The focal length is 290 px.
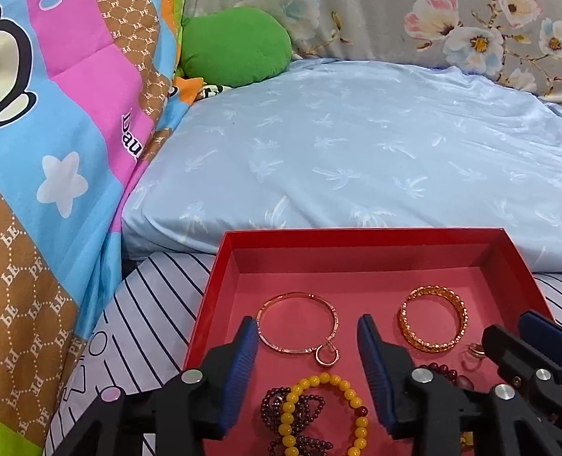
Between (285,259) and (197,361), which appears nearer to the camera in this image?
(197,361)

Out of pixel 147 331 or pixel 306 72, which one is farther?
pixel 306 72

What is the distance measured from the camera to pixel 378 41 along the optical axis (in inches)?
29.16

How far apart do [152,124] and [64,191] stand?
0.20 meters

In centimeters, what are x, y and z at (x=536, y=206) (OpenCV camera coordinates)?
(29.5, -3.2, 23.3)

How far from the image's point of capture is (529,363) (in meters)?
0.07

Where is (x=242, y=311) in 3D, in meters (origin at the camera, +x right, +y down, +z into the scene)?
(-0.032, 0.066, 0.222)

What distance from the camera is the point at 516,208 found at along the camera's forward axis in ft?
0.77

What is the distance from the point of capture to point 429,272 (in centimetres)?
22.6

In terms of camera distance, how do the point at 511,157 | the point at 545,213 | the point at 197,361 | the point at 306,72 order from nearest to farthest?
the point at 197,361, the point at 545,213, the point at 511,157, the point at 306,72

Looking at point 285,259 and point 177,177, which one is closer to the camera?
point 285,259

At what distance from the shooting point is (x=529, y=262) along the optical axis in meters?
0.20

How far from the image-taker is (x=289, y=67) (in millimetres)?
786

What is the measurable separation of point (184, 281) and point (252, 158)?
6.56 inches

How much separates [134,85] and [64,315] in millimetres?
303

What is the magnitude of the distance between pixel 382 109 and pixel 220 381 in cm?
50.9

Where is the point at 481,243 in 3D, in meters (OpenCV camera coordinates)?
(0.173, 0.011, 0.204)

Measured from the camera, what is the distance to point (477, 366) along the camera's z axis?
0.15 m

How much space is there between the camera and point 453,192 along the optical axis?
0.26 metres

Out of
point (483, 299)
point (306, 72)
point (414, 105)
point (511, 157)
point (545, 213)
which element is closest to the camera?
point (483, 299)

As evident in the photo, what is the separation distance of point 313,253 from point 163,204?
0.17 m

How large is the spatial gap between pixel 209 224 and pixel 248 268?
5.9 cm

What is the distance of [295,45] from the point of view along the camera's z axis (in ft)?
2.66
